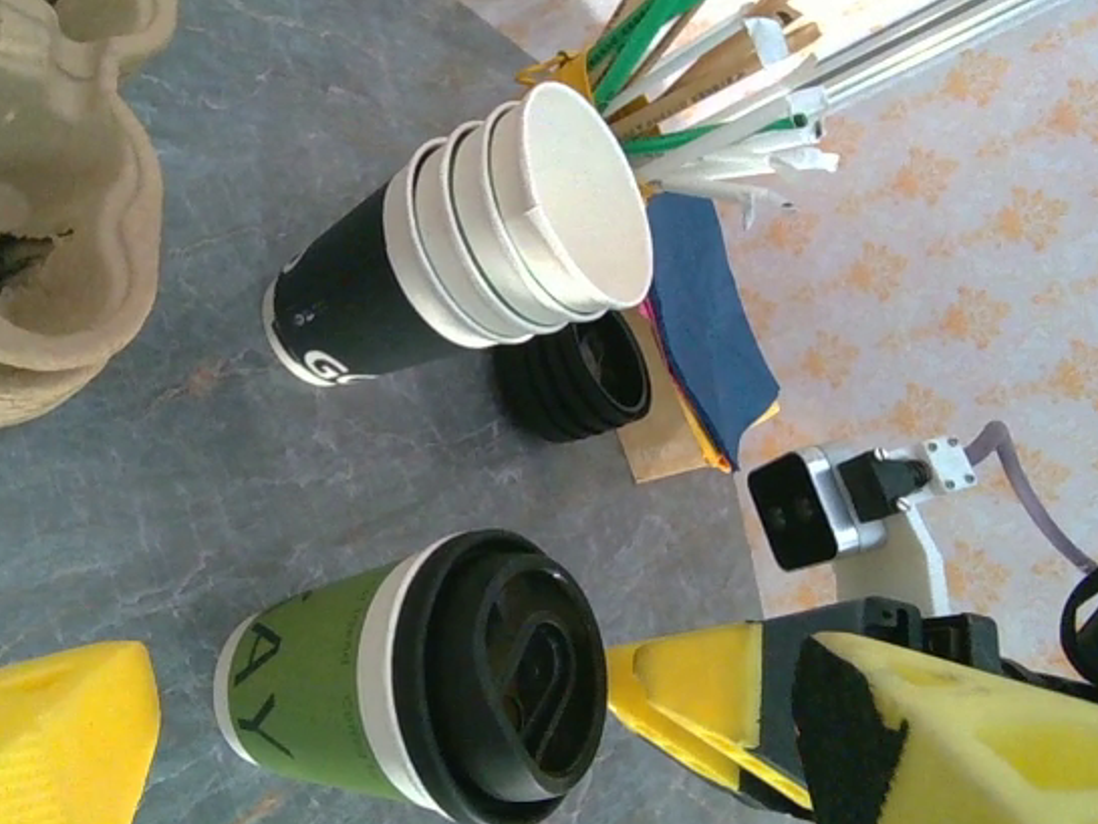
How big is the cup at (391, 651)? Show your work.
Actual size ≈ 13.2 cm
Edge pixels: (255, 614), (605, 710)
Size in pixels = √((605 - 255)² + (710 - 614)²) = 363 px
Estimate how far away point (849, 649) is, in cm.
8.4
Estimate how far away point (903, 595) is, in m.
0.269
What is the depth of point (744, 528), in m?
0.727
